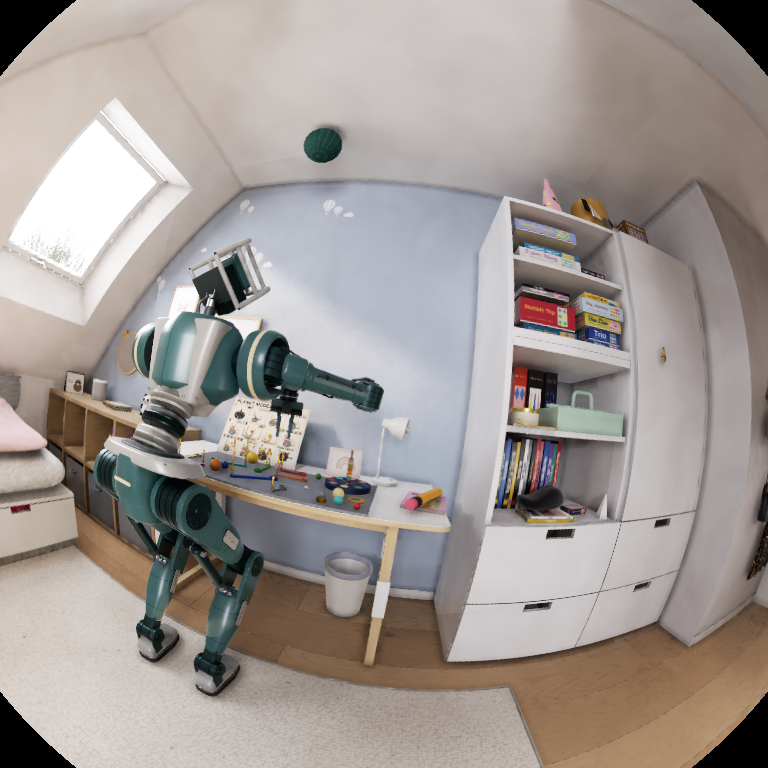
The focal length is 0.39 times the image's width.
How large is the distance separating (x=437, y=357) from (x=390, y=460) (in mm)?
553

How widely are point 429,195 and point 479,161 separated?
393 millimetres

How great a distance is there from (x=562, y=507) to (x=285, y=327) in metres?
1.57

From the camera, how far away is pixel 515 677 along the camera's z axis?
2.131 feet

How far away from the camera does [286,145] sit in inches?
50.68

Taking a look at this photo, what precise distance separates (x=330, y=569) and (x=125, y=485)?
0.92 meters

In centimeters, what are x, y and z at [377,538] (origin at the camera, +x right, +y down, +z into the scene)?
(-3.3, 77.5, 135.1)

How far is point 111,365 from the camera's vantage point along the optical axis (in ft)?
5.15

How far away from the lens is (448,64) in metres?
0.70

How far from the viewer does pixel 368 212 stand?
157.0 cm

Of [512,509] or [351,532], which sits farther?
[351,532]

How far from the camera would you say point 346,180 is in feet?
5.28

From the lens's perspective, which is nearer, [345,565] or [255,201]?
[345,565]

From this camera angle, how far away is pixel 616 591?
29.86 inches

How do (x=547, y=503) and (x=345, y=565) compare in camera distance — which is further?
(x=345, y=565)

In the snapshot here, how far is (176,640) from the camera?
1.908 feet

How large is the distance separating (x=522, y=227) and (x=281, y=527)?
182.4 centimetres

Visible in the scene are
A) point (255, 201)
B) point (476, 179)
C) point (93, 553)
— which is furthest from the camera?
point (255, 201)

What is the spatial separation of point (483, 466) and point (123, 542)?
74.97 inches

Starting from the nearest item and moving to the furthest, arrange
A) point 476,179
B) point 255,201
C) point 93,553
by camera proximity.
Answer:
point 93,553 < point 476,179 < point 255,201

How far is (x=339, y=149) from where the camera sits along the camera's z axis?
120.5 cm

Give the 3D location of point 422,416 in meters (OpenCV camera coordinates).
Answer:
(0.185, 0.156, 1.413)

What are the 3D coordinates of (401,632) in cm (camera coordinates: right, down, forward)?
(7.7, 109.9, 98.8)
